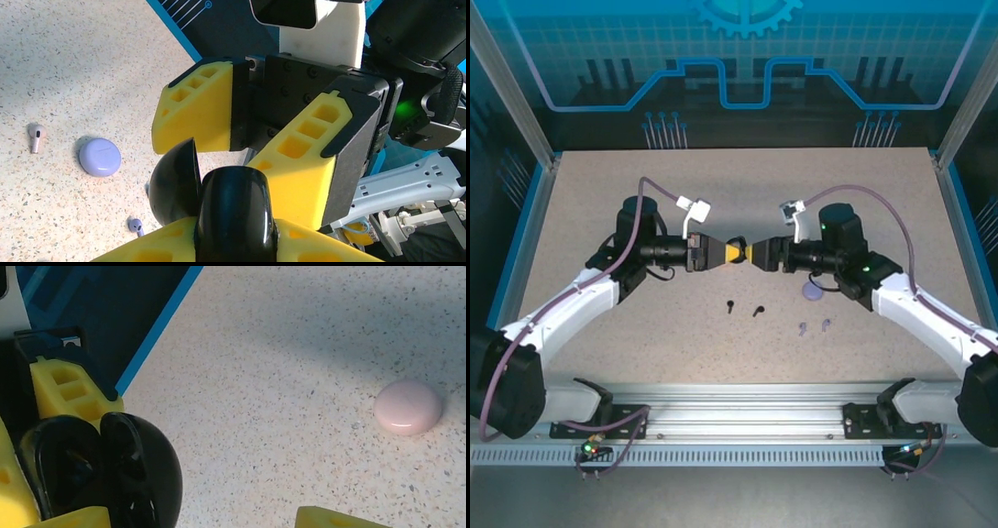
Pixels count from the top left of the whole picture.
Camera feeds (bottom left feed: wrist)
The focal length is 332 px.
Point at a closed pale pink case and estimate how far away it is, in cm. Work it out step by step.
Location: (408, 407)
Endpoints: (400, 434), (416, 381)
Apparent size = √((416 - 400)² + (434 - 381)²) = 55 px
Actual size ≈ 4.7 cm
Depth = focal length · actual size / apparent size = 332 · 4.7 / 55 = 28.4 cm
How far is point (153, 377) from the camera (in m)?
0.620
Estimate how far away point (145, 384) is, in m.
0.632
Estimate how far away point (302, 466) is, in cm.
33.2
